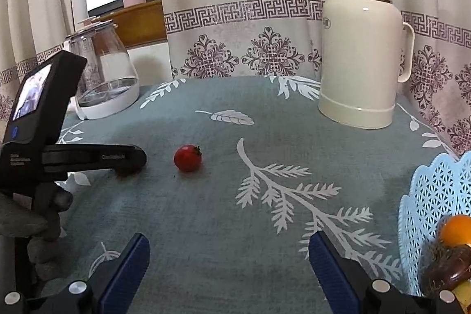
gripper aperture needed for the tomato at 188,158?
0.031 meters
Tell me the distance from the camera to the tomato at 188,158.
0.263 meters
